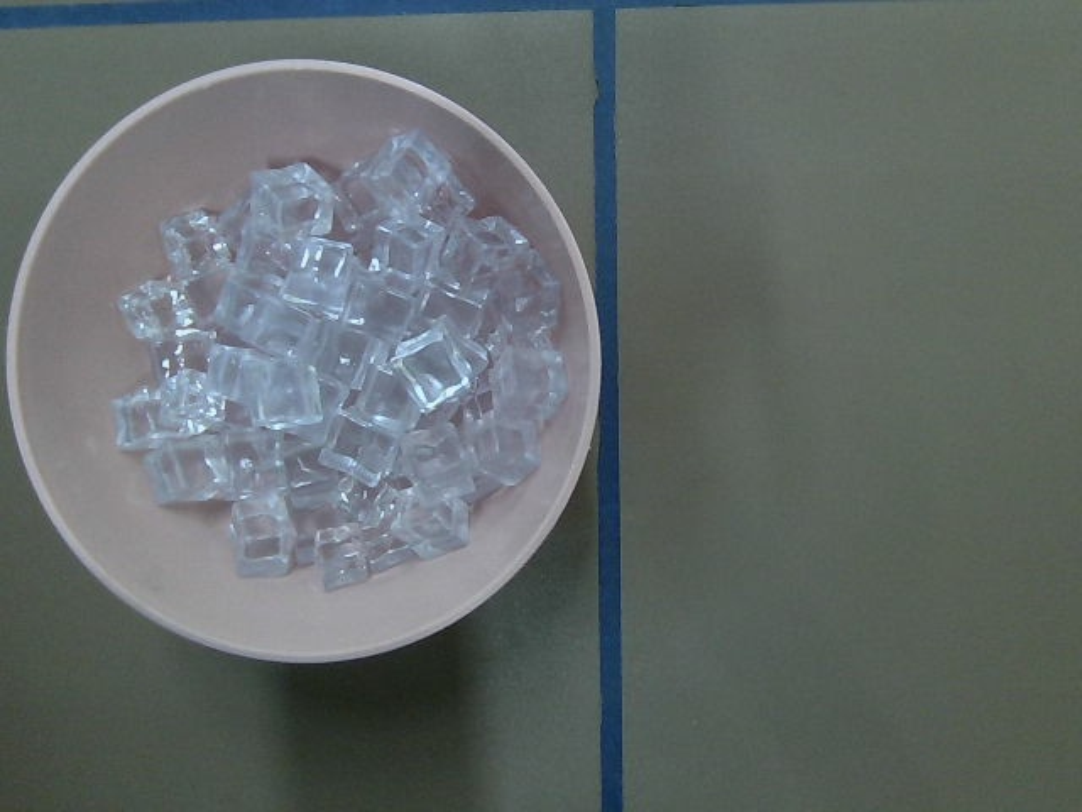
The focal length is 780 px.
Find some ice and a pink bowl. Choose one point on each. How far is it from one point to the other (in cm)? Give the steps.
Ice: at (264, 537), depth ≈ 31.3 cm
Pink bowl: at (186, 151), depth ≈ 28.3 cm
Offset in the image plane ≈ 14.6 cm
Depth offset = 31.3 - 28.3 = 3.0 cm
Straight-line distance = sqrt(offset in the image plane^2 + depth offset^2) = sqrt(14.6^2 + 3.0^2) = 14.9 cm
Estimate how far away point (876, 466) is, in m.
0.35
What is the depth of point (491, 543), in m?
0.30
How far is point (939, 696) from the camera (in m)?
0.35
